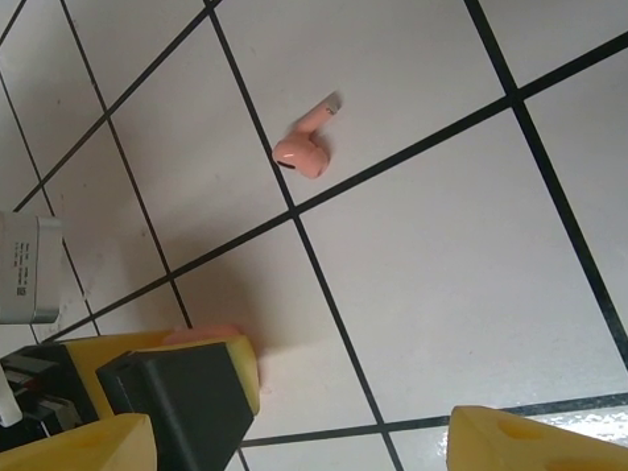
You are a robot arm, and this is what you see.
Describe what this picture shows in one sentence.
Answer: A pink wireless earbud lies on a white tiled floor with dark grout lines, with yellow and black gripper parts and a silvery metal object at the edges of the view.
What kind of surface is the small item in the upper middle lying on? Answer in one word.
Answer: Tile
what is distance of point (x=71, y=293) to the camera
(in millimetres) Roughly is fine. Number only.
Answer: 359
